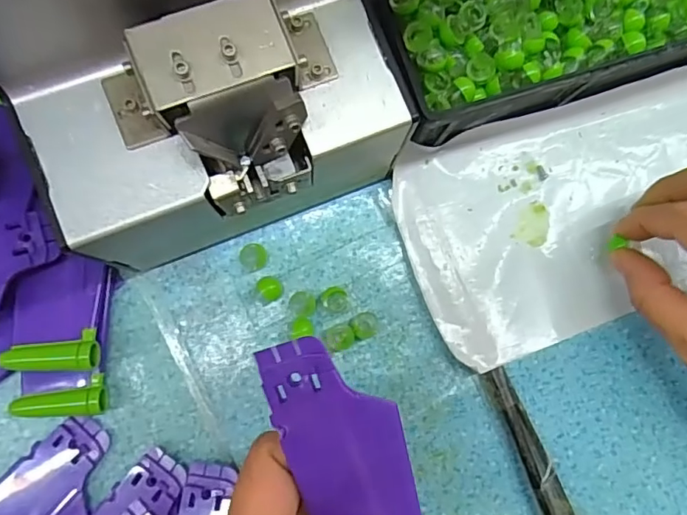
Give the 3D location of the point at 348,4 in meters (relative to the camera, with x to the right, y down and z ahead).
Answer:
(0.002, -0.089, 0.188)

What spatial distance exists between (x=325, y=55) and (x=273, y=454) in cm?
13.2

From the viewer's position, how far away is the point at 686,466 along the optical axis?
255mm

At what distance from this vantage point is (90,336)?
23.2 cm

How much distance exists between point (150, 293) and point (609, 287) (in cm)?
22.2

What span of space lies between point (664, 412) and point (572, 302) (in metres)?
0.072

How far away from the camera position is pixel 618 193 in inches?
10.65

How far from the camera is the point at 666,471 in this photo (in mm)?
255

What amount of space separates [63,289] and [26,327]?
21 mm

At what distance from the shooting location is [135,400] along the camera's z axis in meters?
0.246

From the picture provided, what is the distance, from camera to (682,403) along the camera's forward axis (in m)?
0.259

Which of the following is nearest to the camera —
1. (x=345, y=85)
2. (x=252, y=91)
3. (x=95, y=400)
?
(x=252, y=91)

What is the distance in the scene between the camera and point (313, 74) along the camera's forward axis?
0.180 meters

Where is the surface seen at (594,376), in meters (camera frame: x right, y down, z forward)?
(0.125, 0.059, 0.259)

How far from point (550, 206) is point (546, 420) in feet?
0.349

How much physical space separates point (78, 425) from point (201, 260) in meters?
0.088

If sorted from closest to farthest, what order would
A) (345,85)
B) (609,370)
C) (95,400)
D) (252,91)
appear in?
(252,91) → (345,85) → (95,400) → (609,370)

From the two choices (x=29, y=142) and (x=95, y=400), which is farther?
(x=95, y=400)

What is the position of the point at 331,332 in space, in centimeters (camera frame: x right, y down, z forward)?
(-0.5, 3.5, 25.1)

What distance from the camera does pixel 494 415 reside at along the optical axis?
253 millimetres

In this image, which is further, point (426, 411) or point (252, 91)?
point (426, 411)

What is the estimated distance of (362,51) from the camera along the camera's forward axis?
0.610ft

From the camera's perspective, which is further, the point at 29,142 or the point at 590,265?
the point at 590,265
